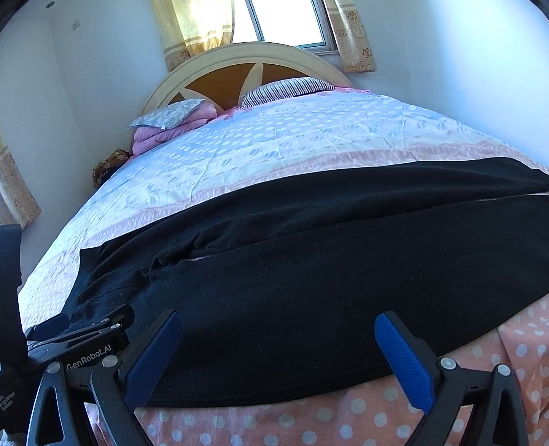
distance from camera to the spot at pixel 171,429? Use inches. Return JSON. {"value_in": 4.3}
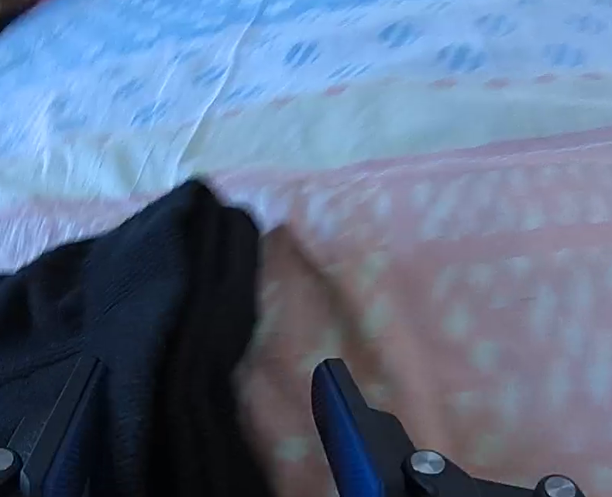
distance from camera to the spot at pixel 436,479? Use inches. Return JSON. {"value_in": 2.9}
